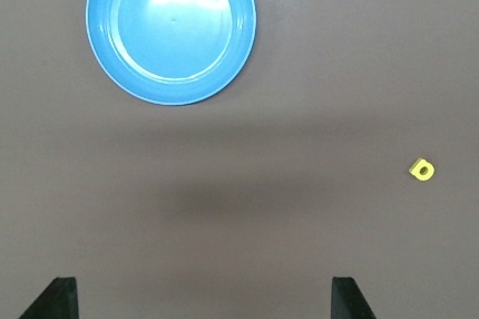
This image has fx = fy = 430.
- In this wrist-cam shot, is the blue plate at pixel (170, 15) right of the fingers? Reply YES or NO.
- NO
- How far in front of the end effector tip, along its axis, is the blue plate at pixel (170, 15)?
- 37 cm more.
